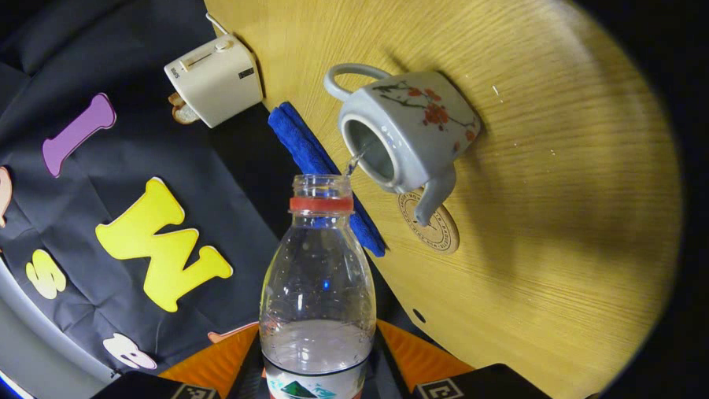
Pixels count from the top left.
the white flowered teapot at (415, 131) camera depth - 10.8 cm
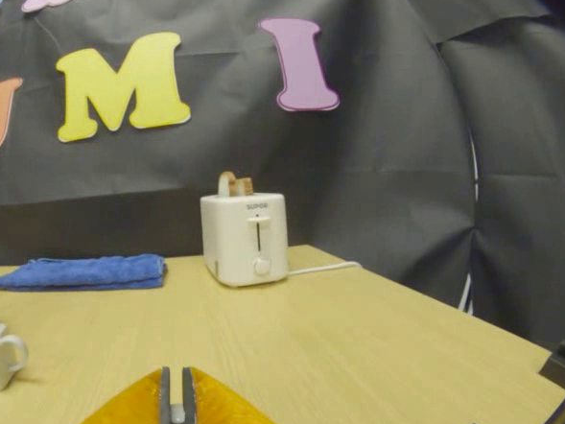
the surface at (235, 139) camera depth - 70.1 cm
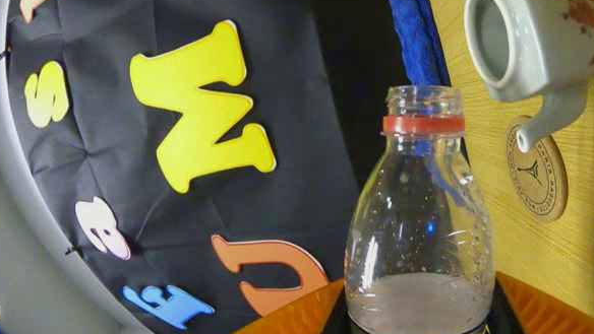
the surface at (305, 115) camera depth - 58.7 cm
